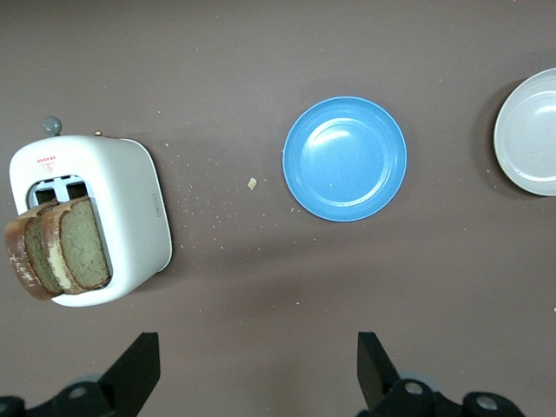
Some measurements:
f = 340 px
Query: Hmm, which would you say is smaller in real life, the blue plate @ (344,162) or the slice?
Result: slice
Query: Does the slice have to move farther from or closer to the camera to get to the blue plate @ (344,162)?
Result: farther
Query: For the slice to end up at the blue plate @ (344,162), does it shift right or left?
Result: right
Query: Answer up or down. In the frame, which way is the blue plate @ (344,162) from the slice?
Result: up
